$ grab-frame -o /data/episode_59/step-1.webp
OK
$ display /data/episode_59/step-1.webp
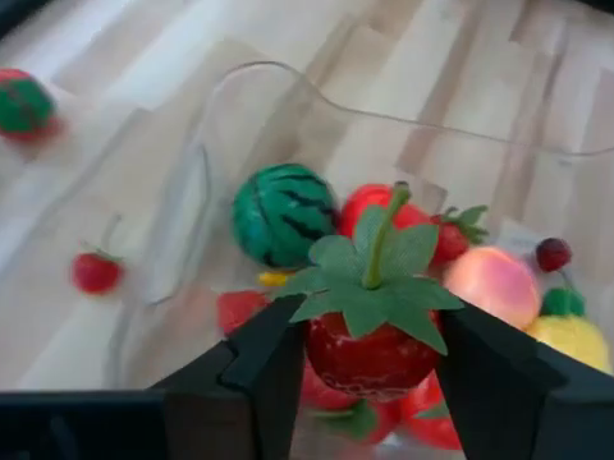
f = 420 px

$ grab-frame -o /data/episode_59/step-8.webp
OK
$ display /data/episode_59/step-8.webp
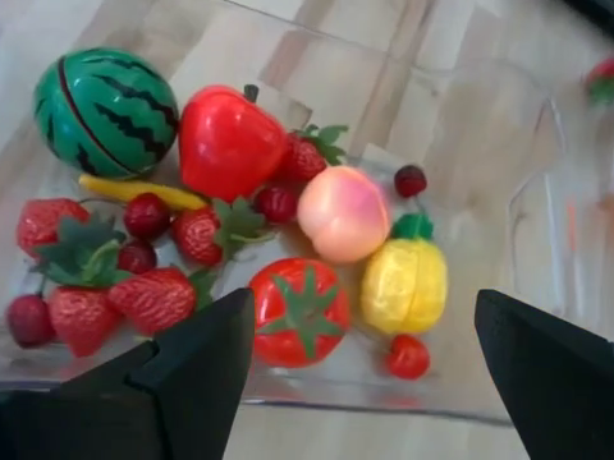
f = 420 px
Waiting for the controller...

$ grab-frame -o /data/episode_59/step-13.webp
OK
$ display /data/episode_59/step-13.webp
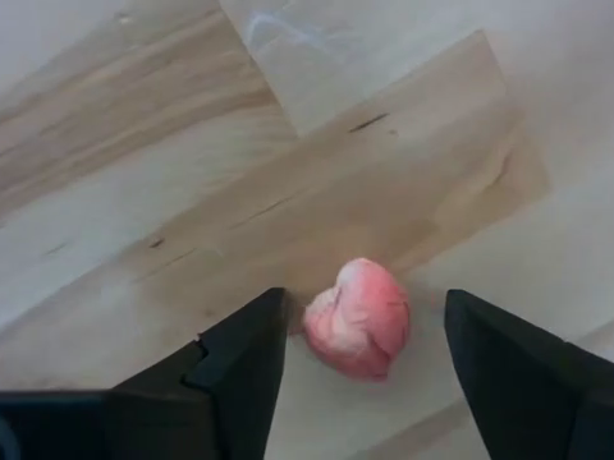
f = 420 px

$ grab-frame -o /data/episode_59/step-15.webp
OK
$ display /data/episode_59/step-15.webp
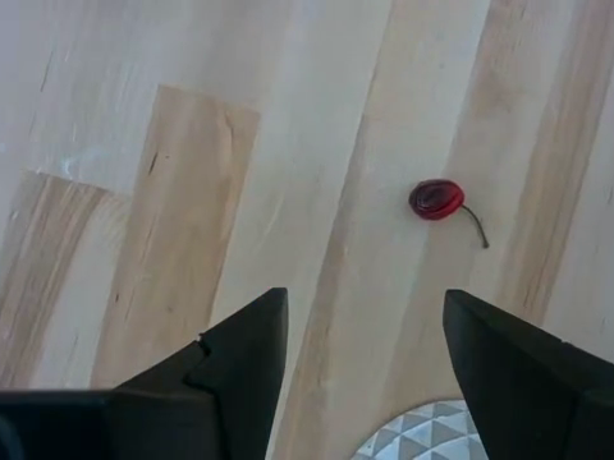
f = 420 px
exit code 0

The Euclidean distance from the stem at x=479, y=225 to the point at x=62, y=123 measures 19.1 centimetres.
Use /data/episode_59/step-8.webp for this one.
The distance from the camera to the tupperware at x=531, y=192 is 32.6 centimetres.
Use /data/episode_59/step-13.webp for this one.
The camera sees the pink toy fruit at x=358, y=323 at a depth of 9.6 centimetres.
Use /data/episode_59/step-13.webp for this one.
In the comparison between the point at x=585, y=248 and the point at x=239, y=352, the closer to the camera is the point at x=239, y=352.
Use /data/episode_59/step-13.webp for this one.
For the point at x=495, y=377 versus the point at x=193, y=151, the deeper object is the point at x=193, y=151.
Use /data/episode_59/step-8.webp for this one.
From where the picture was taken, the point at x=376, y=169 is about 28.9 centimetres away.
